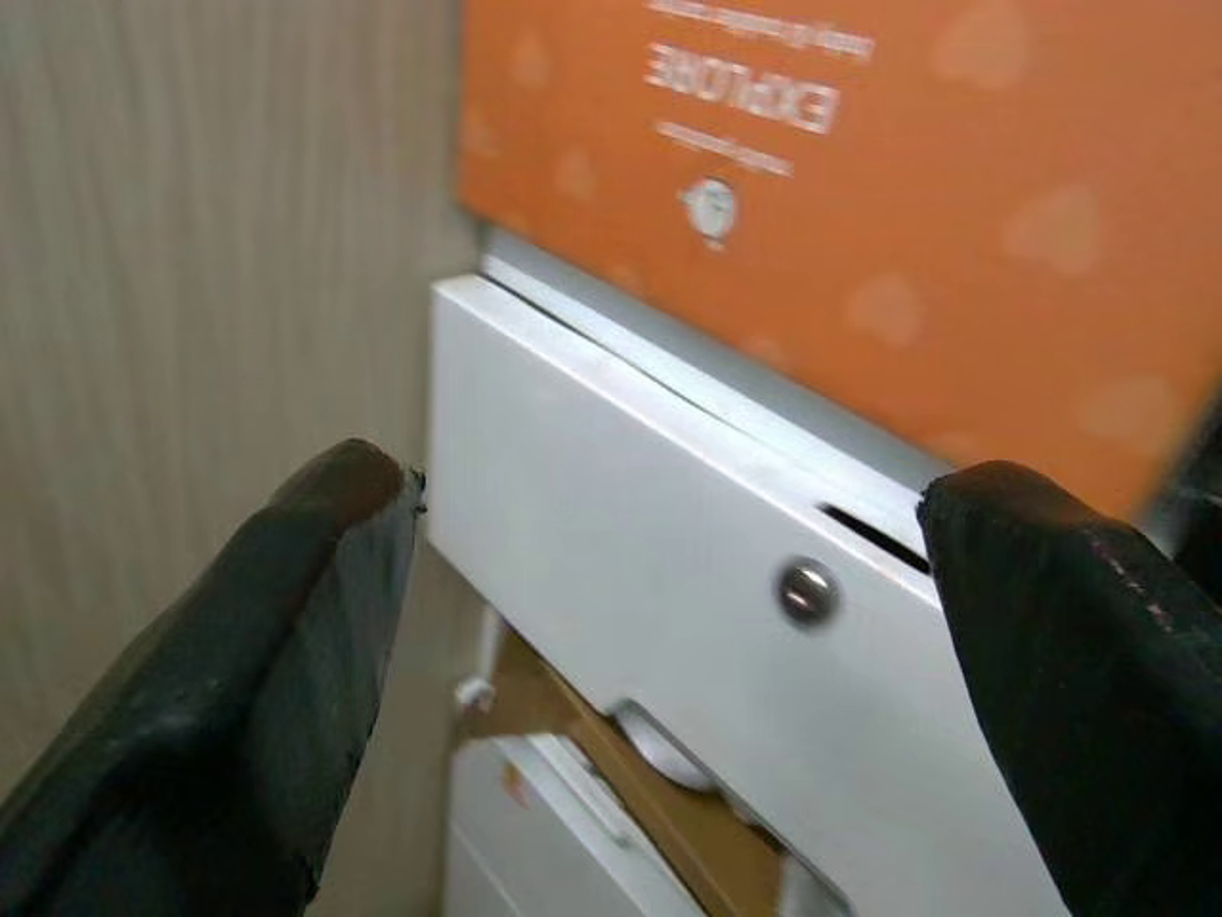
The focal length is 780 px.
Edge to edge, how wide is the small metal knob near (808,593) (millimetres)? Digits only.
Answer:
19
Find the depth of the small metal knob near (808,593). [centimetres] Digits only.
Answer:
22.8
